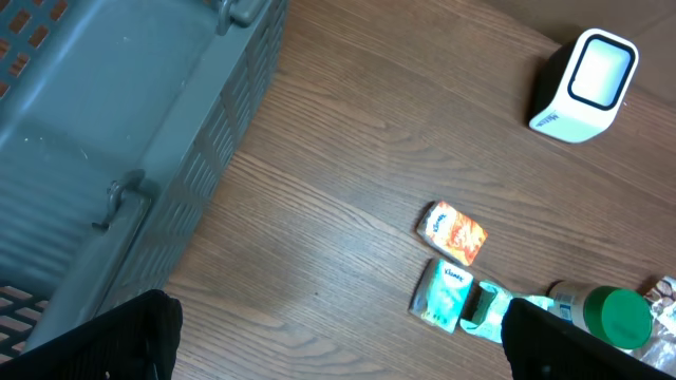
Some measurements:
The grey basket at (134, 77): does the gripper go up or down in its camera picture to point straight at it? up
How far ahead of the fingertips, along the approach axis, is the grey basket, in cm? Just the number. 34.0
Is the jar at a distance of less than 20 cm from the tips of the gripper fingers? nope
State whether the grey basket appears left or right of the gripper. left
